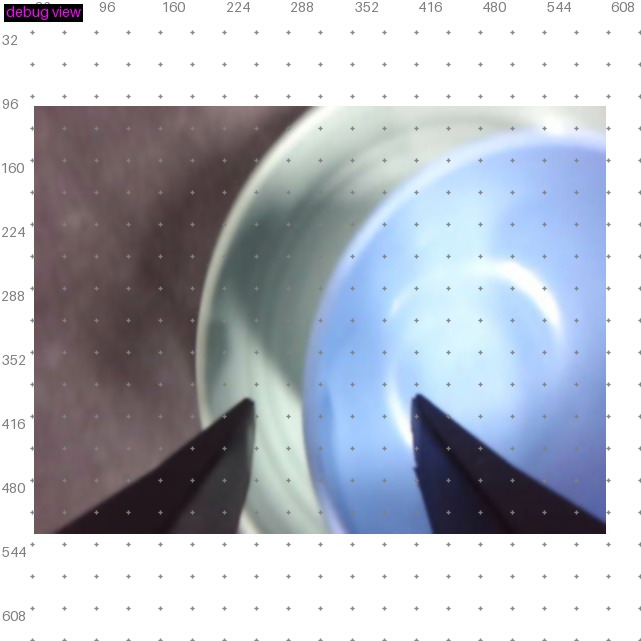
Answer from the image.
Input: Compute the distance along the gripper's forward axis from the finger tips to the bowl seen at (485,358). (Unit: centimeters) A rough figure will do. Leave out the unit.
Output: 5
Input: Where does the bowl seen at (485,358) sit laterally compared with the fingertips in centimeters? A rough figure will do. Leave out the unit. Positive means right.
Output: +5
